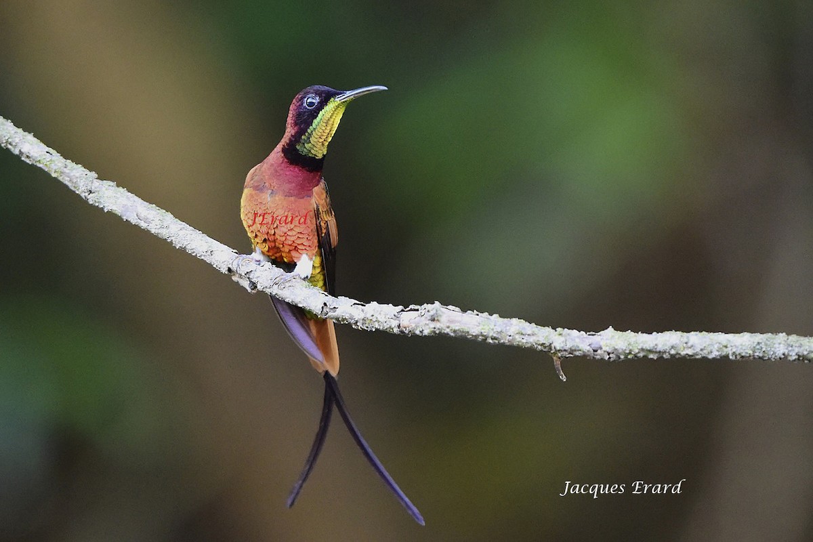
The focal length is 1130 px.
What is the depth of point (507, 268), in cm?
44.7
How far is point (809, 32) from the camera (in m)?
0.47
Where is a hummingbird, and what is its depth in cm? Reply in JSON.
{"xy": [305, 248], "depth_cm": 33.9}
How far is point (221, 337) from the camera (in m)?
0.44
